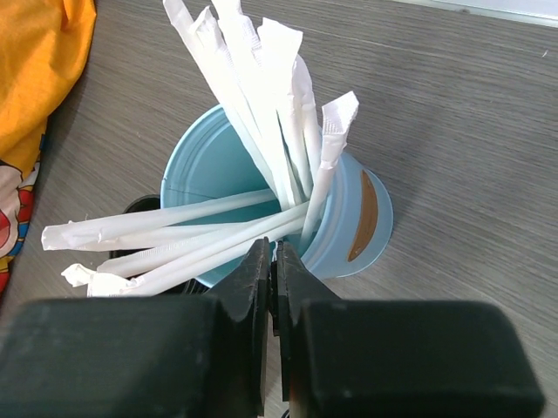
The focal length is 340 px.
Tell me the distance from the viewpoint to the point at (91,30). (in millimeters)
525 millimeters.
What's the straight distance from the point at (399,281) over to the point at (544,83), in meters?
0.183 meters.
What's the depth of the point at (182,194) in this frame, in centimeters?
21.4 centimeters.
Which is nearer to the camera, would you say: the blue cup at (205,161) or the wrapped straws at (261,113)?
The wrapped straws.
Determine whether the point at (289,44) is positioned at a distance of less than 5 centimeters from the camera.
No.
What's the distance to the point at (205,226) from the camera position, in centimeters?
19.7 centimeters.
